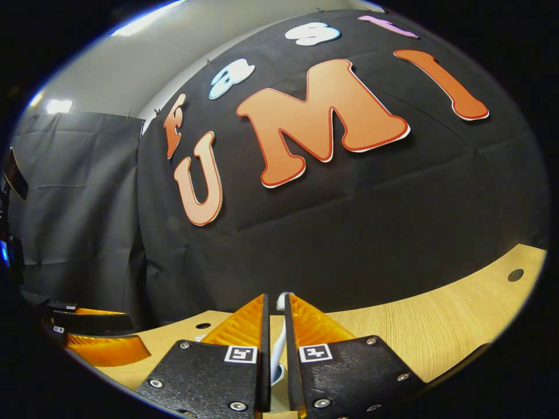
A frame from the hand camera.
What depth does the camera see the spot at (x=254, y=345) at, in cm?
As far as I can tell, the spot at (x=254, y=345) is 7.1cm from the camera.

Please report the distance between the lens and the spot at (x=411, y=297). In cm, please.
The estimated depth of the spot at (x=411, y=297) from the camera is 30.3cm.

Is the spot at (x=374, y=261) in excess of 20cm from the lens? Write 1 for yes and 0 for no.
1

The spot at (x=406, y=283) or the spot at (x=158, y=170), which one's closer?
Between the spot at (x=158, y=170) and the spot at (x=406, y=283), the one that comes first in depth is the spot at (x=406, y=283).

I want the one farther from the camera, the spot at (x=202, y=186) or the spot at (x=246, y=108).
Seen from the camera, of the spot at (x=202, y=186) and the spot at (x=246, y=108) the further one is the spot at (x=202, y=186).

